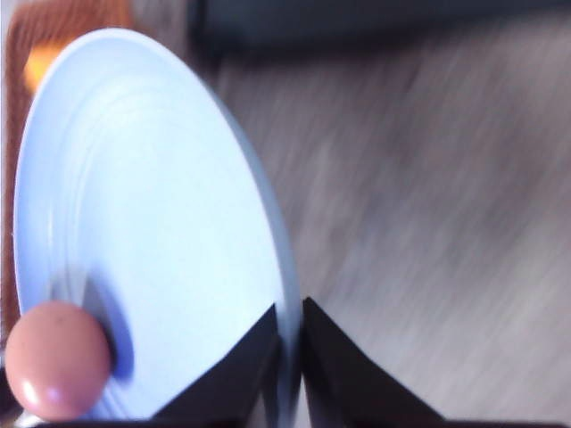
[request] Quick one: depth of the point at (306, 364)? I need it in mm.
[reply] 99mm.
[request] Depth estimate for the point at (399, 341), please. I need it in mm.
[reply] 197mm.
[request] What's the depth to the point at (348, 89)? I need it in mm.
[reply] 206mm.
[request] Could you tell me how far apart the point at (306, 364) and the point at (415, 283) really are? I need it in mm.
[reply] 106mm.
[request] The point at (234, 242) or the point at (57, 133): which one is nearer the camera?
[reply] The point at (234, 242).
